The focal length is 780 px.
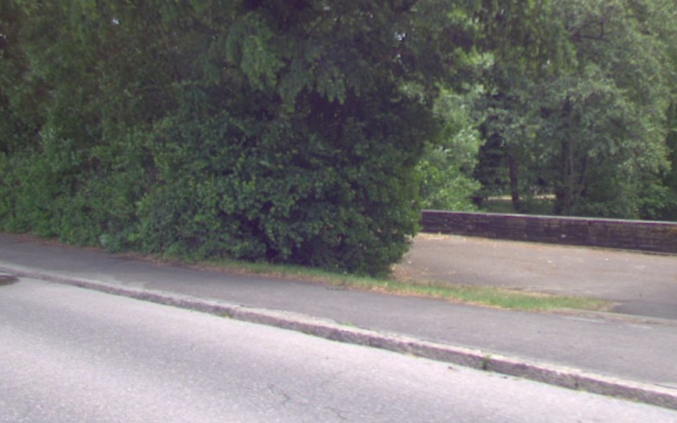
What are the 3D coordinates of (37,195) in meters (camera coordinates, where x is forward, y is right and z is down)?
(15.75, -5.92, -0.33)

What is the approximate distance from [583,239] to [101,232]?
1107 centimetres

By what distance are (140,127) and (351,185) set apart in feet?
15.8

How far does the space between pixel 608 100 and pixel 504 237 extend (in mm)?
11015

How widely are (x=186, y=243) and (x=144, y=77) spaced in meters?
2.80

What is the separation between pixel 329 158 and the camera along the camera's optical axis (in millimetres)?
13045

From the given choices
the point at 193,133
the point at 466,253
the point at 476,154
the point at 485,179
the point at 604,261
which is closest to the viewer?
the point at 193,133

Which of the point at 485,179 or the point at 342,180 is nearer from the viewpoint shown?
the point at 342,180

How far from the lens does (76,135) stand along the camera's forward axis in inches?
621

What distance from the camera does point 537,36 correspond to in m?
12.0

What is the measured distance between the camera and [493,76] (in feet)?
37.8

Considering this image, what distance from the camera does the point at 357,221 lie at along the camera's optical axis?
41.4 feet

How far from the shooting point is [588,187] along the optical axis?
136 feet

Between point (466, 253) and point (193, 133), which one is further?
point (466, 253)

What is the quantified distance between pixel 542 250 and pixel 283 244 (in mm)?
8493

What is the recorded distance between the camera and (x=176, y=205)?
1235 cm

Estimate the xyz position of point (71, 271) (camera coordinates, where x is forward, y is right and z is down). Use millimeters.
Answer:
(11309, -3735, 797)

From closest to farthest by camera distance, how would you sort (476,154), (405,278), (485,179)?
1. (405,278)
2. (476,154)
3. (485,179)

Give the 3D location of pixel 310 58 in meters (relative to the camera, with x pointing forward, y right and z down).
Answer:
(10.80, -0.38, -2.08)

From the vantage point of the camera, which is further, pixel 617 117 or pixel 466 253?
pixel 617 117

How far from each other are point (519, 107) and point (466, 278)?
63.5 ft

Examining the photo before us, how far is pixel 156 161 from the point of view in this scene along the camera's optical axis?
14.3 meters

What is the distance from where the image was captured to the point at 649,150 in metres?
27.4
